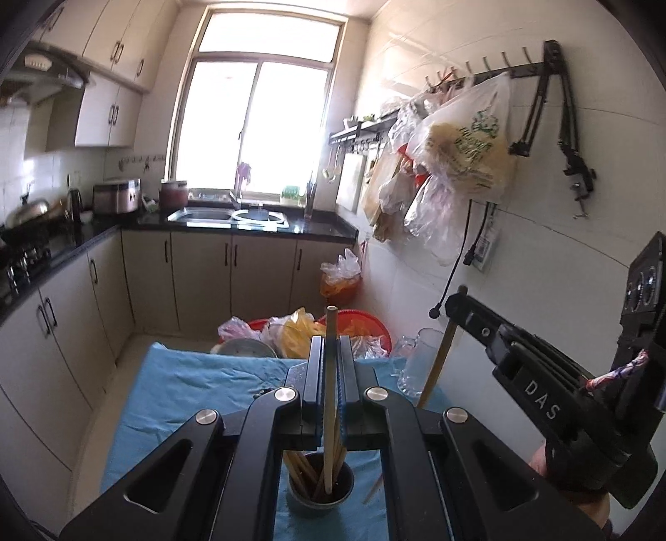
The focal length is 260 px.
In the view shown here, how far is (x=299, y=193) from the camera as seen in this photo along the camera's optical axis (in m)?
1.88

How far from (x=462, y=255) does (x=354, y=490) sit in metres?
0.64

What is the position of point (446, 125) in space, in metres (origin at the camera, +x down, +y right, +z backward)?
(-0.328, 0.249, -0.443)

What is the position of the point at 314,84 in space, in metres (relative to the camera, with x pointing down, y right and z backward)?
(-1.503, -0.134, -1.580)

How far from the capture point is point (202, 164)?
1.66 meters

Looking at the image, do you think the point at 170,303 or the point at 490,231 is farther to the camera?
the point at 170,303

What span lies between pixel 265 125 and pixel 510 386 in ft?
6.74

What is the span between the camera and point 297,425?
0.07 metres

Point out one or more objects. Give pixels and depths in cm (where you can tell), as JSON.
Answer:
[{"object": "wooden chopstick", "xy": [329, 399]}, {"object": "glass mug", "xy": [418, 362]}, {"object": "dark cup", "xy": [321, 497], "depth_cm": 23.9}]

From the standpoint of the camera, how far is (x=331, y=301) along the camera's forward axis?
1389 mm

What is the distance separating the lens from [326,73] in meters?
1.55

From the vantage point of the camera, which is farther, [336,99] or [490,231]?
[336,99]

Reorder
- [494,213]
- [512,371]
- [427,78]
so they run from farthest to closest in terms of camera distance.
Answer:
[427,78]
[494,213]
[512,371]

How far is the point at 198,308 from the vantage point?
56.88 inches

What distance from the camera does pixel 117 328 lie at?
44.15 inches

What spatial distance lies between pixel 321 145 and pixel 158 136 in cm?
125.2

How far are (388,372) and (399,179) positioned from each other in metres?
0.68

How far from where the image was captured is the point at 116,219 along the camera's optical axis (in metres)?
1.10
